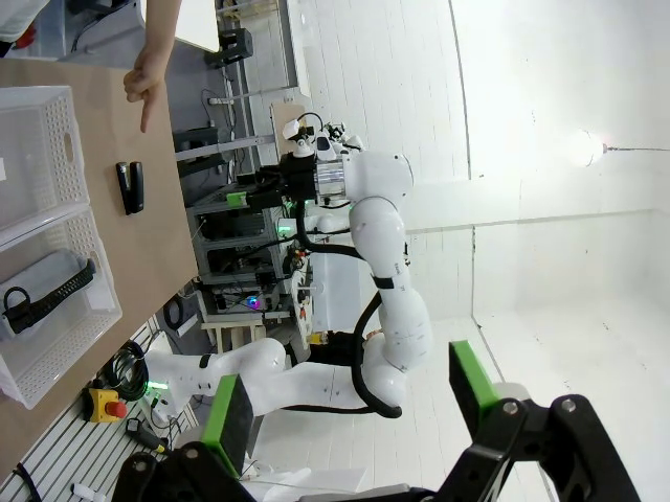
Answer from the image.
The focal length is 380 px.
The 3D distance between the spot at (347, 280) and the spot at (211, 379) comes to 5.0 feet.
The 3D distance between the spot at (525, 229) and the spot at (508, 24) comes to 6.9 feet.
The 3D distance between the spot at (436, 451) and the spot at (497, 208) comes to 7.9 feet.
